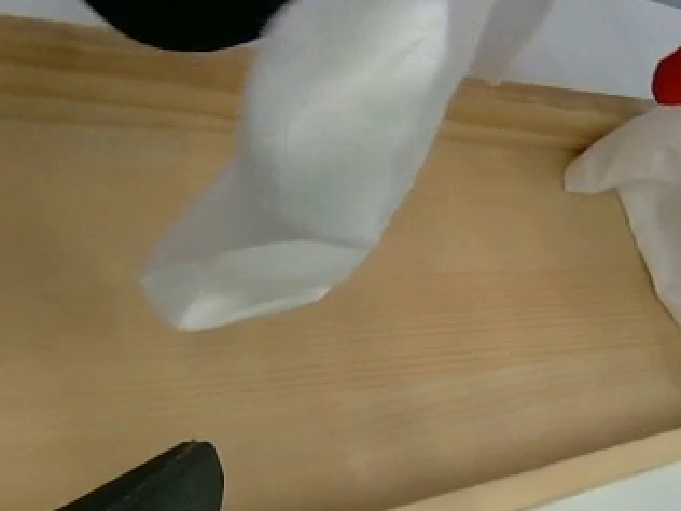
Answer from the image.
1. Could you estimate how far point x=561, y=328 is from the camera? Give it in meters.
0.49 meters.
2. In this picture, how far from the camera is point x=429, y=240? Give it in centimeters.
Depth: 47 centimeters.
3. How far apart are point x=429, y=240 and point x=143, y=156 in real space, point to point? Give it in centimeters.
Roughly 16 centimeters.
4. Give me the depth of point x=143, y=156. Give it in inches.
Approximately 16 inches.
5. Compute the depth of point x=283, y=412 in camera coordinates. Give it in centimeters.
Looks like 38 centimeters.
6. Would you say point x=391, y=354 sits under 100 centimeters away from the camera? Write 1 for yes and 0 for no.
1
